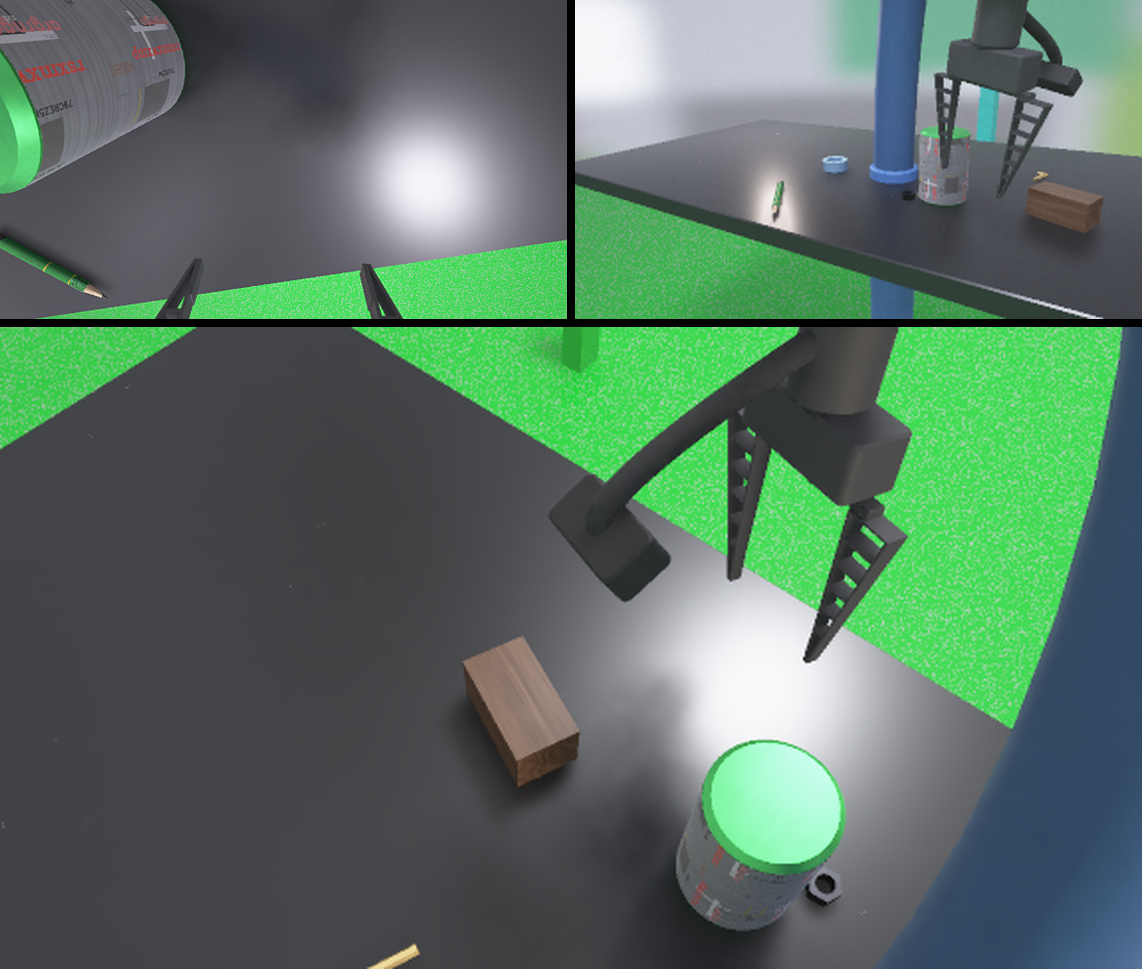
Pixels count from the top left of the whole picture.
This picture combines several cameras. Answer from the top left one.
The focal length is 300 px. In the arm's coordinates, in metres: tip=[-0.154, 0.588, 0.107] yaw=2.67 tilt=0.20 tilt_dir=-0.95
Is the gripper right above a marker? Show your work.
Marker: pixel (43, 264)
Going straight down, the gripper lands at: (302, 188)
Gap right in the image ≈ -0.266 m
Gap up in the image ≈ -0.121 m
Image right, in the arm's axes = (cos(yaw), sin(yaw)) = (cos(2.67), sin(2.67)) = (-0.891, 0.454)
Image up, in the arm's axes = (-sin(yaw), cos(yaw)) = (-0.454, -0.891)
Move = gap right × image right + gap up × image up = -0.266 × (-0.891, 0.454) + (-0.121) × (-0.454, -0.891) = (0.292, -0.013) m
Target = tip + move = (-0.154, 0.588) + (0.292, -0.013) = (0.138, 0.575) m
Length of the move = √(0.292² + (-0.013)²) = 0.292 m
Lined up (within 0.02 m)? 0.292 ≥ 0.02, so no
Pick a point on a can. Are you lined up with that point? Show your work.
Can: pixel (57, 73)
Going straight down, the gripper lands at: (302, 188)
Gap right in the image ≈ -0.075 m
Gap up in the image ≈ 0.088 m
Image right, in the arm's axes = (cos(yaw), sin(yaw)) = (cos(2.67), sin(2.67)) = (-0.891, 0.454)
Image up, in the arm's axes = (-sin(yaw), cos(yaw)) = (-0.454, -0.891)
Move = gap right × image right + gap up × image up = -0.075 × (-0.891, 0.454) + 0.088 × (-0.454, -0.891) = (0.027, -0.112) m
Target = tip + move = (-0.154, 0.588) + (0.027, -0.112) = (-0.127, 0.476) m
Length of the move = √(0.027² + (-0.112)²) = 0.115 m
Lined up (within 0.02 m)? 0.115 ≥ 0.02, so no
